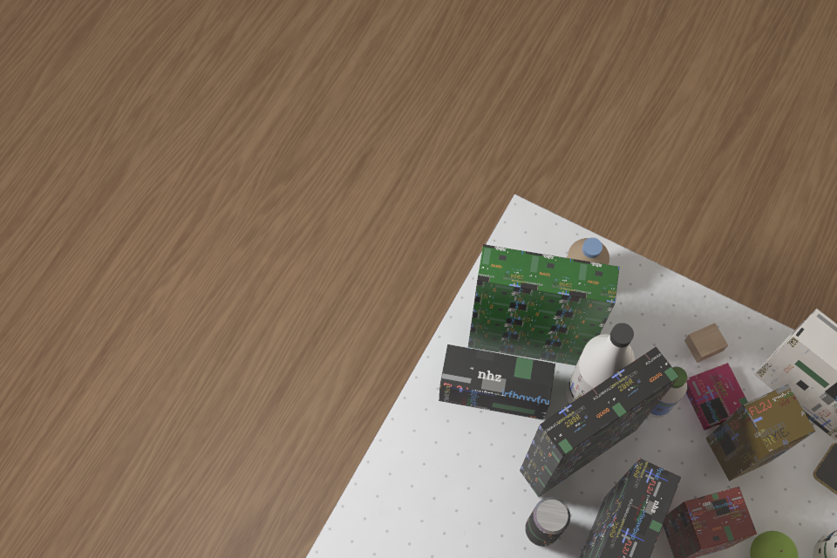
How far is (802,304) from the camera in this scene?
269.1 centimetres

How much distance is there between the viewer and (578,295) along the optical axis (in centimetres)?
145.9

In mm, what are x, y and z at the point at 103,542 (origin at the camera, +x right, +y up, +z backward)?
(-734, -614, -2473)

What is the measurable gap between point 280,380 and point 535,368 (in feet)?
3.67

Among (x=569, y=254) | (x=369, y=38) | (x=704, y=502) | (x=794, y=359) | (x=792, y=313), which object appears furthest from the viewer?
(x=369, y=38)

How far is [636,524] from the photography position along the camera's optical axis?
4.460 feet

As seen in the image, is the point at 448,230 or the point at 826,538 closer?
the point at 826,538

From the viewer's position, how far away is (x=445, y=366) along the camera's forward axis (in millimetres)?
1635

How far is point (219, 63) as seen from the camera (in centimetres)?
295.6

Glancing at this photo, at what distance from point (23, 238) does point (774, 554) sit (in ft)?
6.64

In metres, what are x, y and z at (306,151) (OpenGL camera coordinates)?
(-0.301, 0.343, -2.854)

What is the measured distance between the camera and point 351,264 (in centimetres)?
273.2

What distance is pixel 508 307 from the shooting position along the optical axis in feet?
5.06

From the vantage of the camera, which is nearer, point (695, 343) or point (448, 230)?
point (695, 343)

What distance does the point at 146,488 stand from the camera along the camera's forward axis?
2519 millimetres

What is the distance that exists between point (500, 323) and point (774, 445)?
1.400 feet

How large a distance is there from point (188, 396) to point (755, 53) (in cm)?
180.1
